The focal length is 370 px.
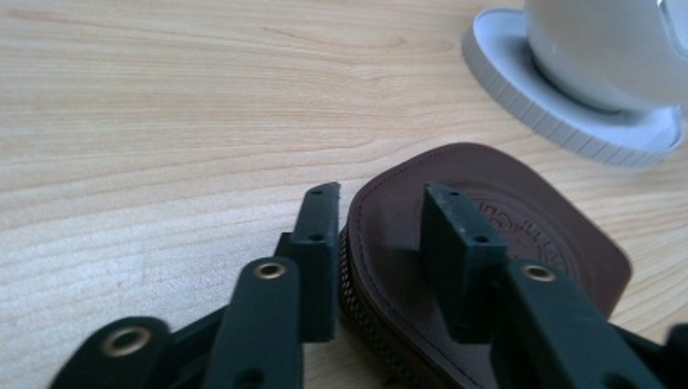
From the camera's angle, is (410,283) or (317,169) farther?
(317,169)

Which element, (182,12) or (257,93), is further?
(182,12)

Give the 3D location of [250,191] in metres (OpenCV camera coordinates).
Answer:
(-0.037, -0.001, 0.143)

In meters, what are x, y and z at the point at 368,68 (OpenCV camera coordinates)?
(0.015, -0.076, 0.219)

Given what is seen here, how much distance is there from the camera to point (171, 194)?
0.435 feet

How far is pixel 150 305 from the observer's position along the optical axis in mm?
109

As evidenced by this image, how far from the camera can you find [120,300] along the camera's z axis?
0.107 m

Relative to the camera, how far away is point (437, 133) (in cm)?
20.0

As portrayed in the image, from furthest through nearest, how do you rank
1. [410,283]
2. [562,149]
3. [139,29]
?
[562,149]
[139,29]
[410,283]

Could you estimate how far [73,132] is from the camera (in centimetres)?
13.6

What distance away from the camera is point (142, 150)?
140 mm

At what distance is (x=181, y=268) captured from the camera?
11.8 cm

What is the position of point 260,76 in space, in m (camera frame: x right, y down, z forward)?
(-0.043, -0.060, 0.186)

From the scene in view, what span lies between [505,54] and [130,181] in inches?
9.54

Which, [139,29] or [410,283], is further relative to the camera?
[139,29]

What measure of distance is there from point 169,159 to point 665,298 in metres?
0.231

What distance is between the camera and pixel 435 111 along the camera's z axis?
212 mm

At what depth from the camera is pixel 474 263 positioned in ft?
0.238

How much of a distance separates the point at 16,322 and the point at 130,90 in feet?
0.326

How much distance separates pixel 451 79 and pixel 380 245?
18.2cm

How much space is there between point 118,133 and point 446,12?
0.892ft

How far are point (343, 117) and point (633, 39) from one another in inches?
6.11

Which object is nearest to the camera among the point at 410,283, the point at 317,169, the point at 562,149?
the point at 410,283
